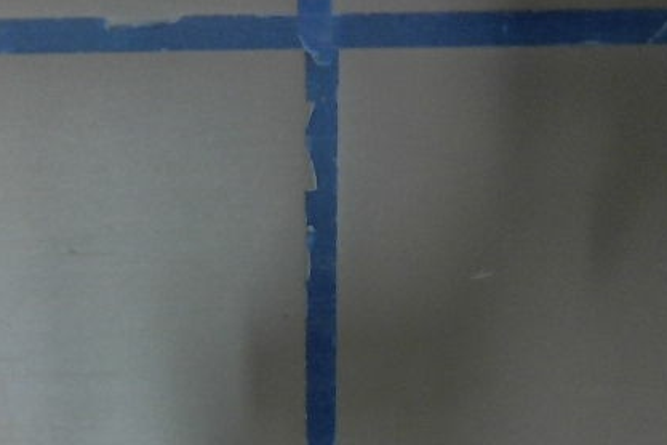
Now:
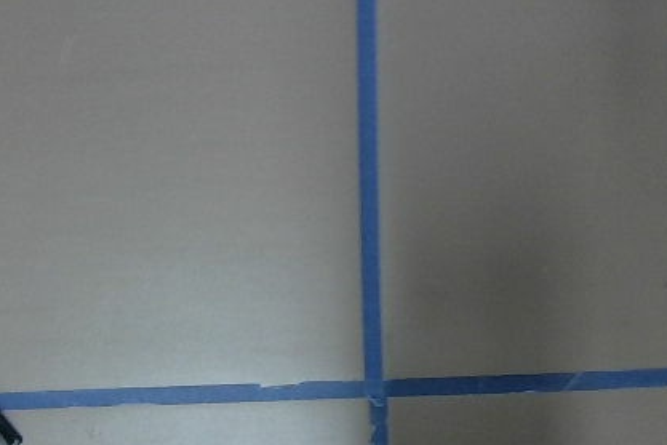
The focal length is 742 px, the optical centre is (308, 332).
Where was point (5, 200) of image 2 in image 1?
out of view
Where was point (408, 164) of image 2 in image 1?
out of view
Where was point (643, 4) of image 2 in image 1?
out of view
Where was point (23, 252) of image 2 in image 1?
out of view
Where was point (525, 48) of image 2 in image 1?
out of view
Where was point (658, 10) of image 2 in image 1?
out of view
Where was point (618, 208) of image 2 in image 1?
out of view
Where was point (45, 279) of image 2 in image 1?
out of view
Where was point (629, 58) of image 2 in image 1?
out of view
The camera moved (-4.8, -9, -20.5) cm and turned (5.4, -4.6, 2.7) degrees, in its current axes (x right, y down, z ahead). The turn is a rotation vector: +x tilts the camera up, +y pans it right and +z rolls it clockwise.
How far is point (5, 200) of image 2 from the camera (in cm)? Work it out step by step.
In image 1: out of view, so can't triangulate
Depth ~ 40.5 cm
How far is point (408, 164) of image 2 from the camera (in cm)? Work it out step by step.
In image 1: out of view, so can't triangulate
Depth ~ 38.6 cm
